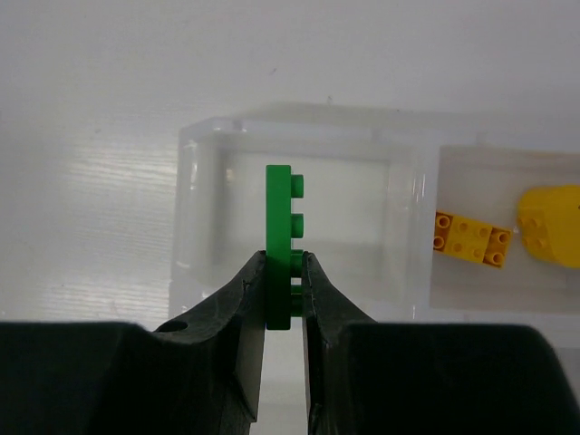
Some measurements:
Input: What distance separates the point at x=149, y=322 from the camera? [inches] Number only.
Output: 12.4
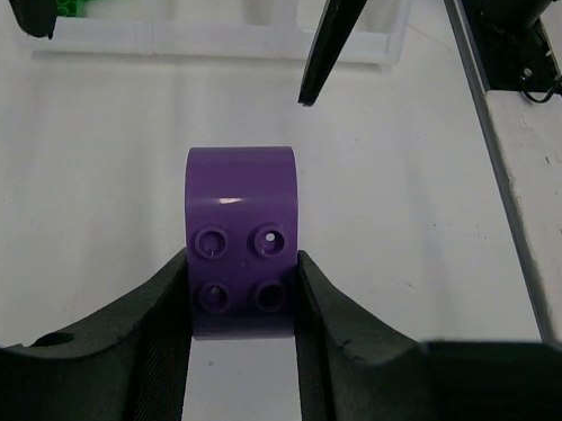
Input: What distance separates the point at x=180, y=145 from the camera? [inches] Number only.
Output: 15.7
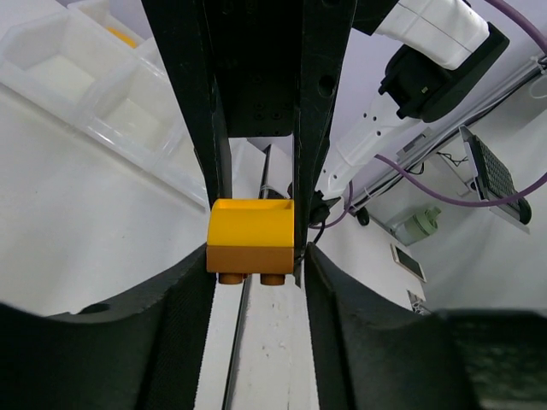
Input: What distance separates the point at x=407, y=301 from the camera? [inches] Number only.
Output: 34.8
